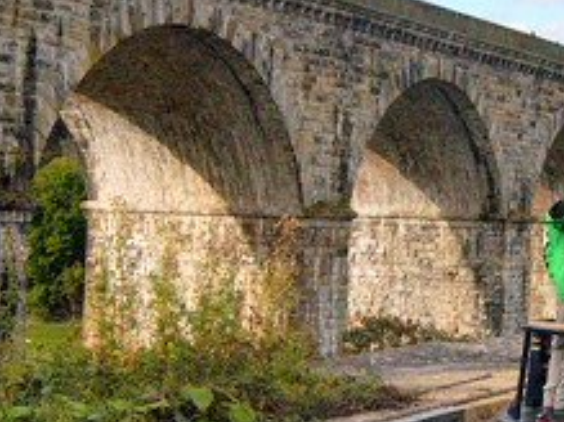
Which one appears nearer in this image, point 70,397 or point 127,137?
point 70,397

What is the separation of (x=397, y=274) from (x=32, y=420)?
15461 millimetres

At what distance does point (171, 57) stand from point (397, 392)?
6661 mm

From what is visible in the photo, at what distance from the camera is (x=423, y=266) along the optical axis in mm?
23403

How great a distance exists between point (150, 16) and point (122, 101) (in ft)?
9.69

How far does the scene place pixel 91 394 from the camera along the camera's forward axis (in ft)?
29.9

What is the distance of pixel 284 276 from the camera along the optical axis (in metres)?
10.5

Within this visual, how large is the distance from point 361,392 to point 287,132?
22.6 feet

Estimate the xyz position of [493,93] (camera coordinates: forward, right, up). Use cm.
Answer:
(2240, 322, 180)

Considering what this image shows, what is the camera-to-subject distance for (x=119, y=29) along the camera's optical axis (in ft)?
50.3

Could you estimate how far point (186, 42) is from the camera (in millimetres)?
17012

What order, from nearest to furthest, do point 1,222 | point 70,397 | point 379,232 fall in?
1. point 70,397
2. point 1,222
3. point 379,232

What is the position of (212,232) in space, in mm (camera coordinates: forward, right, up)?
(18933, -843, -270)

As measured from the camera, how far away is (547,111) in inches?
949

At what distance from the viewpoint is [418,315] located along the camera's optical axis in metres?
23.5

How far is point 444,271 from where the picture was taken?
76.1ft

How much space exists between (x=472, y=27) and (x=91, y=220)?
6.11m

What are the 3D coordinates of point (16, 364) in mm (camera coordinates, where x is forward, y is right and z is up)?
(9315, -1567, -919)

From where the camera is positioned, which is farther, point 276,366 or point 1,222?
point 1,222

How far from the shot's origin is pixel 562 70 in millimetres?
24677

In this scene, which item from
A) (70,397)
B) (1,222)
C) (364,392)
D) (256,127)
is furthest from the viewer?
(256,127)

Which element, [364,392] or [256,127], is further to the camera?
[256,127]

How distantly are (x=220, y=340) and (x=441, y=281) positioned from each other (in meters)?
13.8
